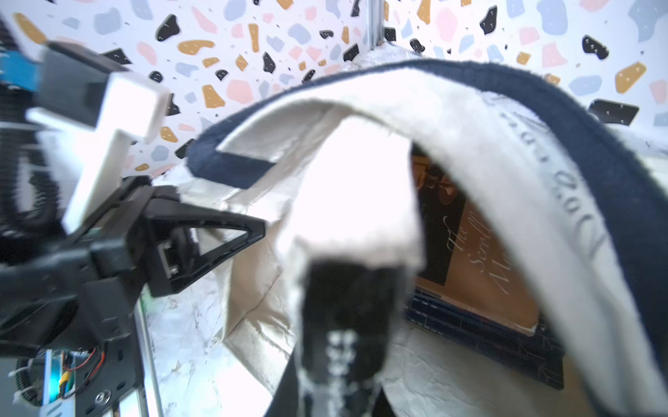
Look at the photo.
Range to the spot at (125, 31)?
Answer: It's about 39.6 centimeters away.
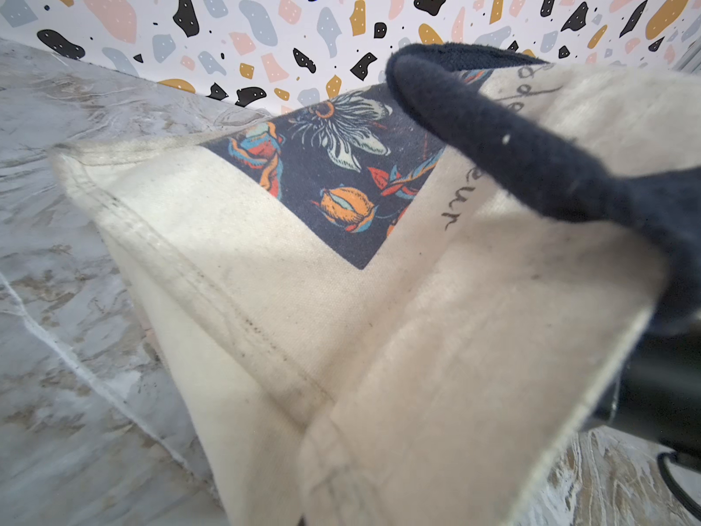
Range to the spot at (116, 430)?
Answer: It's about 18.0 centimeters away.
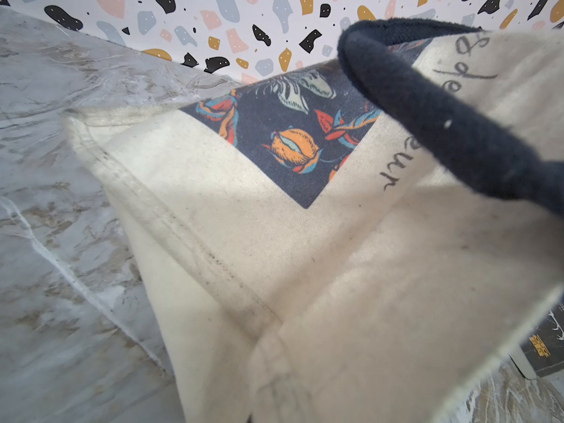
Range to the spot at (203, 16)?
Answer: It's about 44.9 centimeters away.
